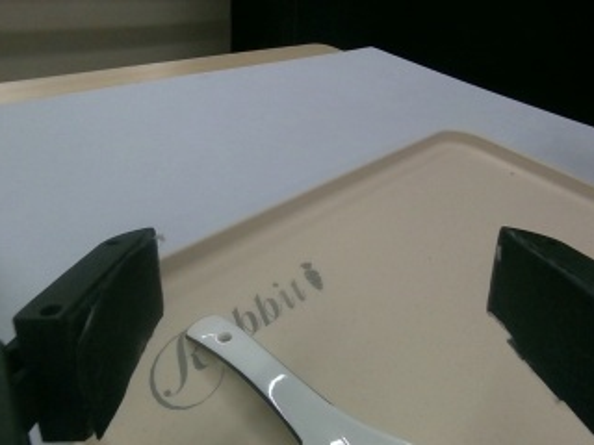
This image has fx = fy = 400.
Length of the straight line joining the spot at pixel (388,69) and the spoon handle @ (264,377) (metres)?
About 0.499 metres apart.
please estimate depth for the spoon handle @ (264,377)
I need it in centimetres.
I'd say 16.0 centimetres.
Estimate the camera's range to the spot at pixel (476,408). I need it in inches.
It's roughly 6.7 inches from the lens.
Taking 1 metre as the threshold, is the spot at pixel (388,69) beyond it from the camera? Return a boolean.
false
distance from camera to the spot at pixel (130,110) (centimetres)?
It's about 33.7 centimetres away.
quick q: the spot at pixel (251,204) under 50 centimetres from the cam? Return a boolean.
true
